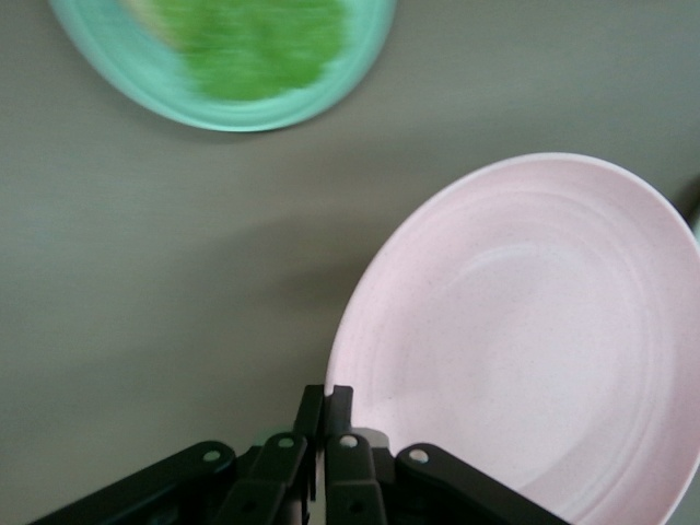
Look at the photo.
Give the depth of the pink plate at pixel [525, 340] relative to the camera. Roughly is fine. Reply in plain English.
That's 186 mm.
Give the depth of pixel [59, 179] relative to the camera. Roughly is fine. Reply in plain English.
That's 272 mm.
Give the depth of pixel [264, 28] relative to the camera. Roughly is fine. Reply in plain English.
That's 258 mm.
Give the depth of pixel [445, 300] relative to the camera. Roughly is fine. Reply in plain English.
That's 175 mm.
